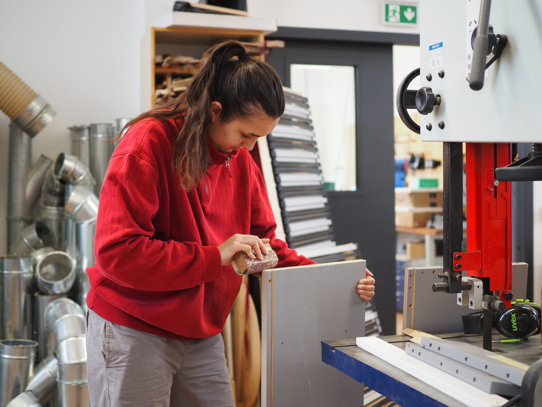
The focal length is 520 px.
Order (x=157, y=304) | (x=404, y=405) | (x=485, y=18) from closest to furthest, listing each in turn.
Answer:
1. (x=485, y=18)
2. (x=404, y=405)
3. (x=157, y=304)

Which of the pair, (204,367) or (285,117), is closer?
(204,367)

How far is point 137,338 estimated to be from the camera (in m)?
1.28

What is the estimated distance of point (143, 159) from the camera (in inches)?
47.4

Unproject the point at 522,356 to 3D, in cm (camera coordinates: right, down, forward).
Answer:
(55, 34, 113)

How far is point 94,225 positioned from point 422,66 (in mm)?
1841

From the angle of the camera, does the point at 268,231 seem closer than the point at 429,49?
No

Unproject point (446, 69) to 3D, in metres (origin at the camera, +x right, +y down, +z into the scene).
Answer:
(0.35, -0.27, 1.04)

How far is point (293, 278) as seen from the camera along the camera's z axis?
1367 mm

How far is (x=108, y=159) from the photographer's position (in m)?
2.73

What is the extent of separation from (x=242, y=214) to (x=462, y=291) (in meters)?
0.68

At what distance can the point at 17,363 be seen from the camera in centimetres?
219

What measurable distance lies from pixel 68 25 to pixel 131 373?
222 cm

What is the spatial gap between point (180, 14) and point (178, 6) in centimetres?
6

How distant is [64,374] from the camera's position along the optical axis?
2.08 m

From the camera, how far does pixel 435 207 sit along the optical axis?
197 inches

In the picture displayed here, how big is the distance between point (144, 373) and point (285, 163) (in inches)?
61.9

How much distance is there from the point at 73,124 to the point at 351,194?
175cm

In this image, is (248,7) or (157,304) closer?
(157,304)

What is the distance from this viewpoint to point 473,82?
0.82 m

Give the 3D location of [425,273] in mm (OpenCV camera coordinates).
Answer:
(425, 194, 1418)

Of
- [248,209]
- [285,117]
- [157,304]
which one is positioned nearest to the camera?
[157,304]

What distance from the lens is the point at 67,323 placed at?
87.4 inches
